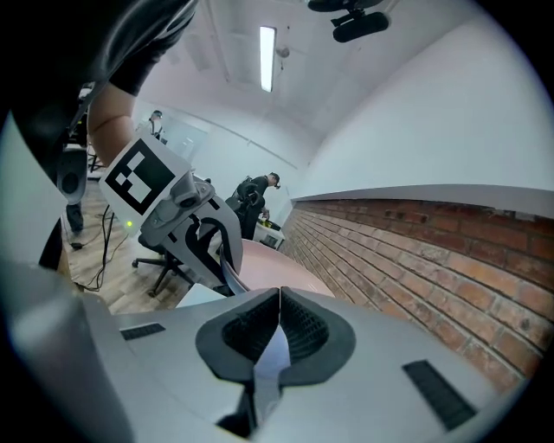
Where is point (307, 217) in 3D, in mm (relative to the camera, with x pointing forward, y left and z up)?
(1743, -401, 40)

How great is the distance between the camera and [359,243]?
670mm

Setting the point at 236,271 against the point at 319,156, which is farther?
the point at 319,156

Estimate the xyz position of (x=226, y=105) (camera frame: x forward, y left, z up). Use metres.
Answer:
(2.704, 1.392, 3.085)

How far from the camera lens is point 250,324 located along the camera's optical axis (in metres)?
0.07

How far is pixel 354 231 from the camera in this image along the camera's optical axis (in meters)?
0.77

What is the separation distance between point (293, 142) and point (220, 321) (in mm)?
3585

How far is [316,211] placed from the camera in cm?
156.4

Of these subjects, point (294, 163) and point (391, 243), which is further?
point (294, 163)

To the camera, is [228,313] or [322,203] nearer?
[228,313]

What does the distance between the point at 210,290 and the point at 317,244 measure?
36.70 inches

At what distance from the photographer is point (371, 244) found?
58.4 cm

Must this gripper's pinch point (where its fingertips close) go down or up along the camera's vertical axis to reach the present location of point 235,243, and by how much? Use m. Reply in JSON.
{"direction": "up", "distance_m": 0.021}

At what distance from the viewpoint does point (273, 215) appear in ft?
10.23

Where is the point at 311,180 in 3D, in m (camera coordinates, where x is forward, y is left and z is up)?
(1.983, -0.523, 0.636)

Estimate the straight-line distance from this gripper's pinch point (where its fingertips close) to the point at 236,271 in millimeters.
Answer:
88

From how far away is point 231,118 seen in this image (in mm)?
2797

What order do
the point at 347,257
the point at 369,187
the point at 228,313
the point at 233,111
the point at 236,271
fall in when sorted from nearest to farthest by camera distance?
the point at 228,313
the point at 236,271
the point at 369,187
the point at 347,257
the point at 233,111

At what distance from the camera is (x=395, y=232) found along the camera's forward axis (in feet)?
1.58

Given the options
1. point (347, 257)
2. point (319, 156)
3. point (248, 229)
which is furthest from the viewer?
point (319, 156)

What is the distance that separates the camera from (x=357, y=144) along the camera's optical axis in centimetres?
96.3

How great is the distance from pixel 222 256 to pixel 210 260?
0.02 meters

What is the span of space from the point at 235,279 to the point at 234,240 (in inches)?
2.03

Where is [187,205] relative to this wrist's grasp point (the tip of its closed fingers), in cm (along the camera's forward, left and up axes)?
(2.4, 9.6, 7.0)

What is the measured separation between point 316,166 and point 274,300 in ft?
7.72

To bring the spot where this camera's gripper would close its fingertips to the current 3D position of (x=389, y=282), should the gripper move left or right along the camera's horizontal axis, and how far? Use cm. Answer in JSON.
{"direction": "right", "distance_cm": 44.8}

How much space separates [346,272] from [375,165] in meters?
0.63
